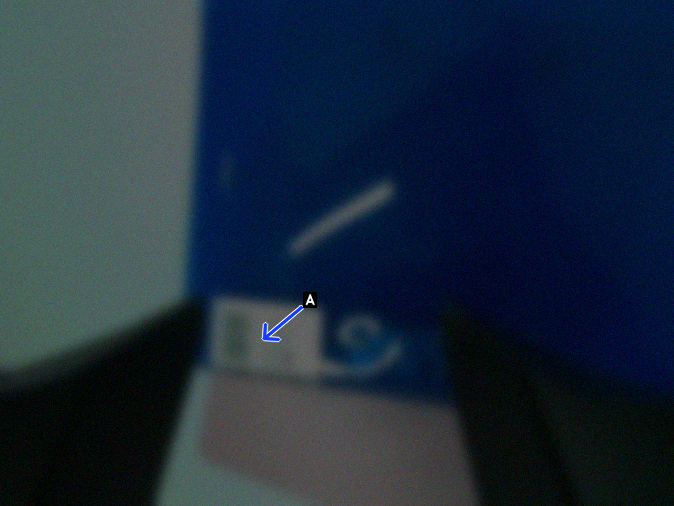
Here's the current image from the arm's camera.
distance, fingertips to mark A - 11.1cm
